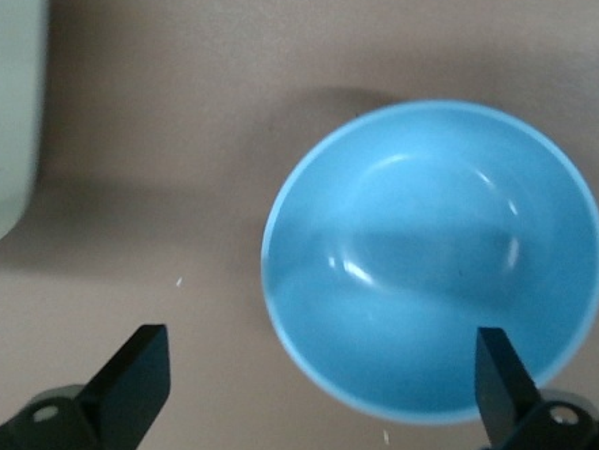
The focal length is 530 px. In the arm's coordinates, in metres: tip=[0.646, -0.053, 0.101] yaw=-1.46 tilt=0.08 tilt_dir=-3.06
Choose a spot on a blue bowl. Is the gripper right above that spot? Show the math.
Blue bowl: at (436, 220)
Where the gripper would land: (332, 268)
Gap right in the image ≈ 0.048 m
Gap up in the image ≈ 0.019 m
Image right, in the arm's axes = (cos(yaw), sin(yaw)) = (cos(-1.46), sin(-1.46)) = (0.111, -0.994)
Image up, in the arm's axes = (-sin(yaw), cos(yaw)) = (0.994, 0.111)
Move = gap right × image right + gap up × image up = 0.048 × (0.111, -0.994) + 0.019 × (0.994, 0.111) = (0.024, -0.046) m
Target = tip + move = (0.646, -0.053) + (0.024, -0.046) = (0.670, -0.099) m
Length of the move = √(0.024² + (-0.046)²) = 0.052 m
Lined up (within 0.02 m)? 0.052 ≥ 0.02, so no
